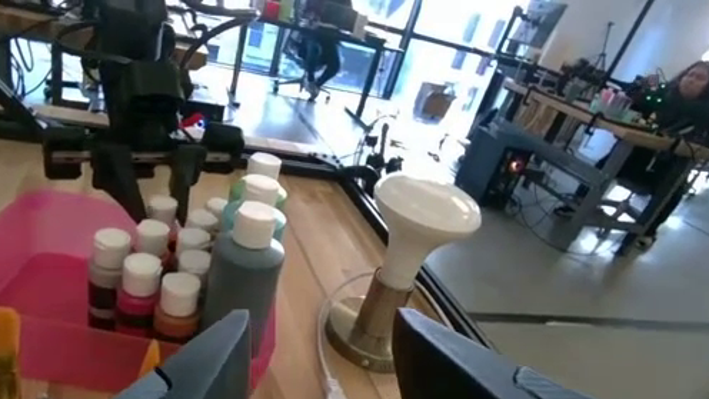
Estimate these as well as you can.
Please report the left/right offset of the pink bin seen at 15,266 from the gripper. In millimetres, please. A rough figure will do. Use a full sentence.
=> Relative to the jaws, the side-to-side position of the pink bin seen at 15,266 is 270 millimeters to the left.
quick check: the white cap seen at 180,288 left or right of the tool tip
Use a full sentence.
=> To line up with the white cap seen at 180,288, the gripper must shift left.
How far forward must the end effector still travel before its fingertips draw even with the white cap seen at 180,288, in millimetres? A rough figure will do. Use a full sentence.
=> The approach depth from the fingertips to the white cap seen at 180,288 is about 197 millimeters.
What's the along-axis gap between the gripper tips and the pink bin seen at 15,266, in millimetres? A rough figure will do. Use a full sentence.
=> For the fingertips to be even with the pink bin seen at 15,266, the arm must advance 312 millimeters.
